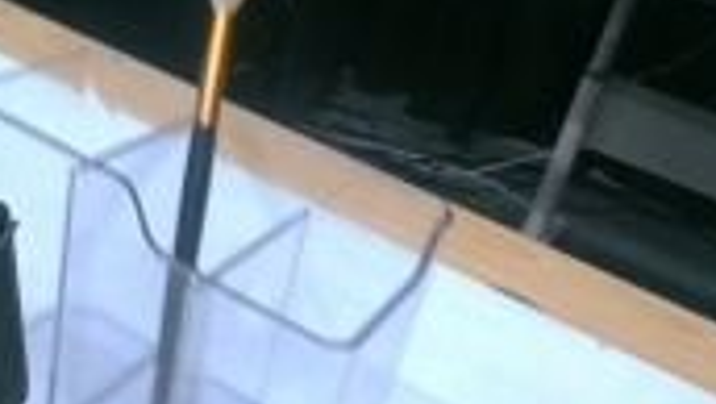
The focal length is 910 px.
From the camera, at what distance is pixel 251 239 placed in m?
0.281

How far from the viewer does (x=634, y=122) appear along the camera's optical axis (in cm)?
174.2

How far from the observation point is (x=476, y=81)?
2244 mm

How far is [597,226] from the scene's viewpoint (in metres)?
2.070

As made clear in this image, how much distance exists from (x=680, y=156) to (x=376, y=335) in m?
1.625

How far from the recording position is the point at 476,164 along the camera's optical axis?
2221mm

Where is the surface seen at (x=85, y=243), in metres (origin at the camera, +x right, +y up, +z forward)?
(-0.073, -0.011, 0.238)

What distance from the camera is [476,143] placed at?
7.563 feet

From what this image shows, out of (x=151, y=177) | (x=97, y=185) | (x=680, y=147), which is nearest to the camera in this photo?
(x=97, y=185)

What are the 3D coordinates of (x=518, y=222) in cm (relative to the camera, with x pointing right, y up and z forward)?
(35.0, -4.5, 200.7)

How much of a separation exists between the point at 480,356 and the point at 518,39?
6.181 ft

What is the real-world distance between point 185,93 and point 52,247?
0.071 meters

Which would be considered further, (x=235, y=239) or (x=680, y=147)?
(x=680, y=147)

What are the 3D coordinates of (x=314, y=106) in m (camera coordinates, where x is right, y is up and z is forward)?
(-0.108, 0.234, 2.203)

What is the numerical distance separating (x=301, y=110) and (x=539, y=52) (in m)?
0.580

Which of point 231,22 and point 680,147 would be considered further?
point 680,147

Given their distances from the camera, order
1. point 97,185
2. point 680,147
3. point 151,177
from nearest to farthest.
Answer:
point 97,185 → point 151,177 → point 680,147

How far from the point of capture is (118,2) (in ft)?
5.840

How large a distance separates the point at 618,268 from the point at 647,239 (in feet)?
0.607

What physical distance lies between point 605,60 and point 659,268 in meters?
0.555

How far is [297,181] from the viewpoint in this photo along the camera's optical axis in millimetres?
272

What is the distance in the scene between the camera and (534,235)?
1883mm
